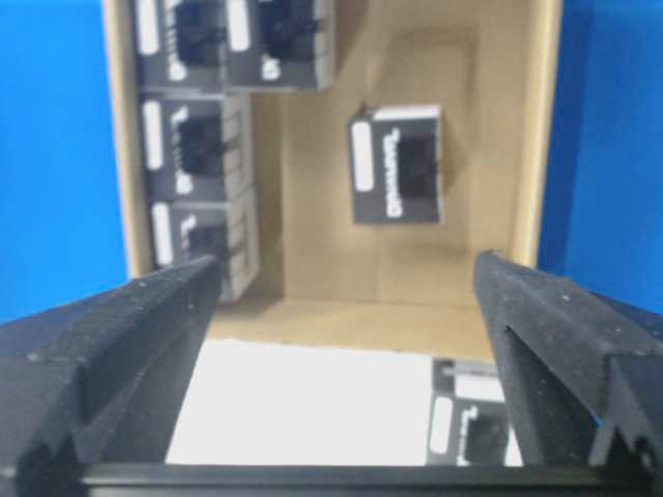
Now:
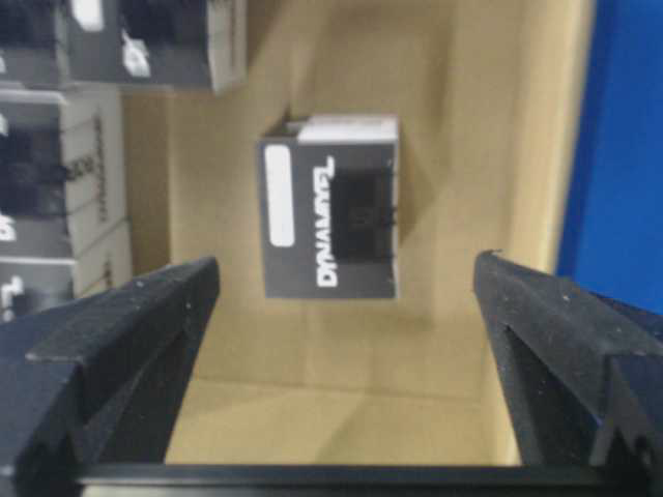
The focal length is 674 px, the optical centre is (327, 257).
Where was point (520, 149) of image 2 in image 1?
[525, 122]
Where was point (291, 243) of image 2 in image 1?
[370, 188]
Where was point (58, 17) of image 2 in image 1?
[221, 48]
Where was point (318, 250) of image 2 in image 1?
[388, 191]
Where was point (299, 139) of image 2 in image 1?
[375, 118]
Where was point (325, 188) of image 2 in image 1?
[393, 150]
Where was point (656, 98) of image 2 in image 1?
[620, 84]
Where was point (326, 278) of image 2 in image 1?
[394, 210]
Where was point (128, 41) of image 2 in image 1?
[267, 59]
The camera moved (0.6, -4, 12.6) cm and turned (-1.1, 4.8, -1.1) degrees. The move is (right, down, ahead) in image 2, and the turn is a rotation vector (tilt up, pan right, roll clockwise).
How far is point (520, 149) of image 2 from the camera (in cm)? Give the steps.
Match in image 1: (525, 122)
Lens distortion: small
Without the rotation = (525, 122) rotated by (1.1, -4.8, 1.1) degrees = (468, 115)
Shift in x = 468 − 520 = -52 px
Pixels from centre = 468 − 327 = 141 px
Depth = (focal length × move right − pixels from centre × move ahead) / shift = (674 × 0.6 − 141 × 12.6) / (-52) = (404.4 − 1776.6) / (-52) = -1372.2 / (-52) = 26.4 cm
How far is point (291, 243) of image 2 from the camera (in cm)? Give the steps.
Match in image 1: (370, 188)
Lens distortion: small
Without the rotation = (370, 188) rotated by (1.1, -4.8, 1.1) degrees = (315, 175)
Shift in y = 175 − 243 = -68 px
Pixels from centre = 175 − 257 = -82 px
Depth = (focal length × move down − pixels from centre × move ahead) / shift = (674 × (-4) − (-82) × 12.6) / (-68) = (-2696 − (-1033.2)) / (-68) = -1662.8 / (-68) = 24.5 cm
